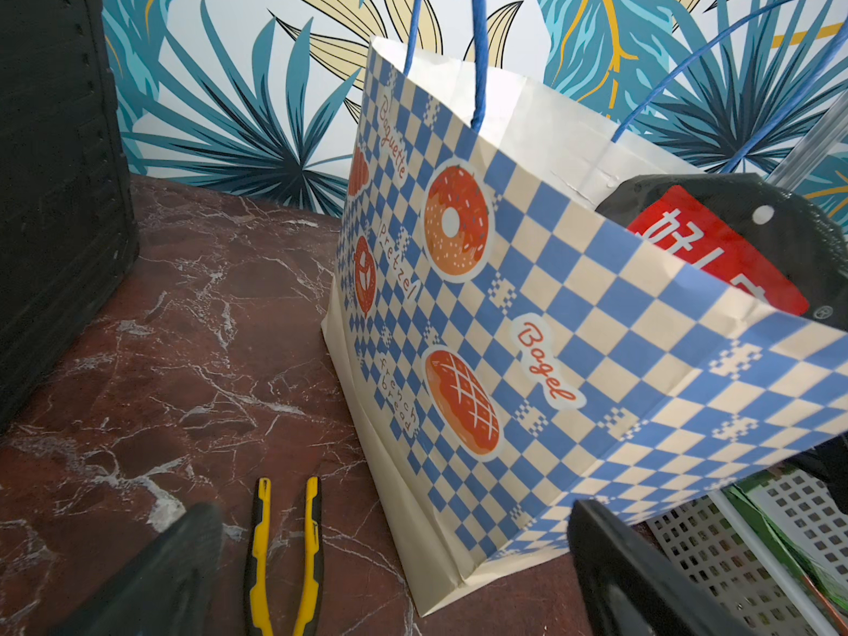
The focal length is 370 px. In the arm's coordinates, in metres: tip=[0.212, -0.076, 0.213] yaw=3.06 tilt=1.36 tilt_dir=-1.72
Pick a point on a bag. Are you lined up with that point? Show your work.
Bag: pixel (556, 367)
Where the gripper would land, going straight down: below the picture
Offset right in the picture ≈ 0.053 m
Offset up in the picture ≈ 0.046 m
Picture right, in the arm's axes = (cos(yaw), sin(yaw)) = (cos(3.06), sin(3.06)) = (-0.997, 0.082)
Picture up, in the arm's axes = (-sin(yaw), cos(yaw)) = (-0.082, -0.997)
Move = offset right × picture right + offset up × picture up = 0.053 × (-0.997, 0.082) + 0.046 × (-0.082, -0.997) = (-0.057, -0.042) m
Goal = tip + move = (0.212, -0.076) + (-0.057, -0.042) = (0.155, -0.118) m
Distance to move = √((-0.057)² + (-0.042)²) = 0.071 m
Lined up (within 0.02 m)? 0.071 ≥ 0.02, so no
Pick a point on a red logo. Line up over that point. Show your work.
Red logo: pixel (679, 225)
Where the gripper would land, going straight down: below the picture
Offset right in the picture ≈ 0.160 m
Offset up in the picture ≈ 0.154 m
Picture right, in the arm's axes = (cos(yaw), sin(yaw)) = (cos(3.06), sin(3.06)) = (-0.997, 0.082)
Picture up, in the arm's axes = (-sin(yaw), cos(yaw)) = (-0.082, -0.997)
Move = offset right × picture right + offset up × picture up = 0.160 × (-0.997, 0.082) + 0.154 × (-0.082, -0.997) = (-0.172, -0.140) m
Goal = tip + move = (0.212, -0.076) + (-0.172, -0.140) = (0.040, -0.216) m
Distance to move = √((-0.172)² + (-0.140)²) = 0.222 m
Already lined up (within 0.02 m)? 0.222 ≥ 0.02, so no
